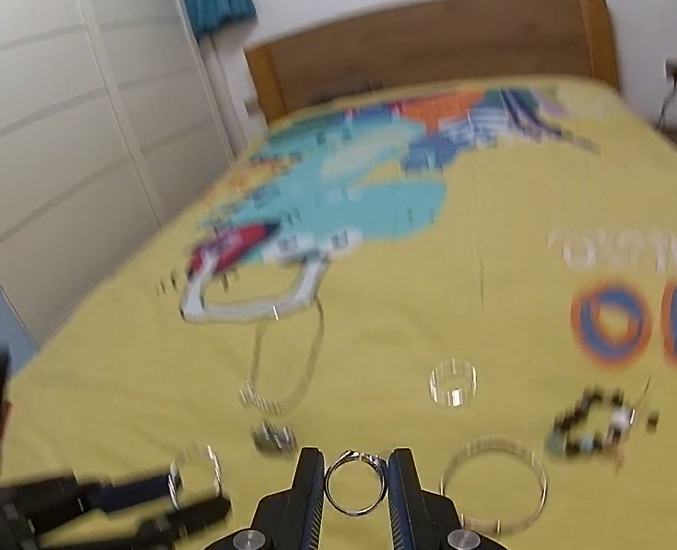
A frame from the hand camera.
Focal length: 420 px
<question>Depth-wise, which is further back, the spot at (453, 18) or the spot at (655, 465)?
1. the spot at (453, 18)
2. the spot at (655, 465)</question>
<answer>1</answer>
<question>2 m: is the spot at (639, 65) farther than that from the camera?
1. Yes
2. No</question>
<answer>2</answer>
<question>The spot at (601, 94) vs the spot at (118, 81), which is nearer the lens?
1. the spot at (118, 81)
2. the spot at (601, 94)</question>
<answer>2</answer>
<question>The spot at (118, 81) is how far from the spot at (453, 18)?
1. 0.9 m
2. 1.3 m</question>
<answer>2</answer>
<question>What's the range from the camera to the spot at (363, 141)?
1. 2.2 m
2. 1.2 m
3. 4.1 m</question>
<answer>2</answer>
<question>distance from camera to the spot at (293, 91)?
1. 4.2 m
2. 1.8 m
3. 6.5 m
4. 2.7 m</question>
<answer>2</answer>
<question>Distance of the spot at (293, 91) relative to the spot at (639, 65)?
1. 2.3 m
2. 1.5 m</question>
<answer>2</answer>
